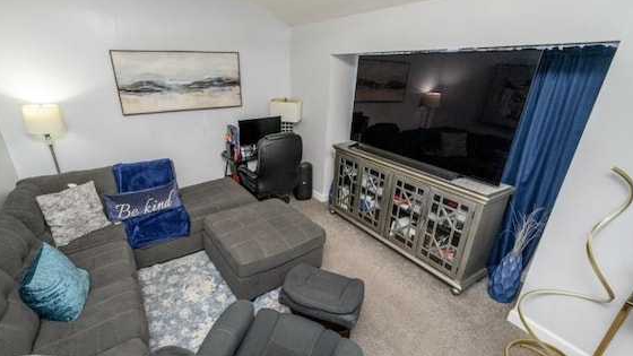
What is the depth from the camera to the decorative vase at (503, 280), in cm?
208.4
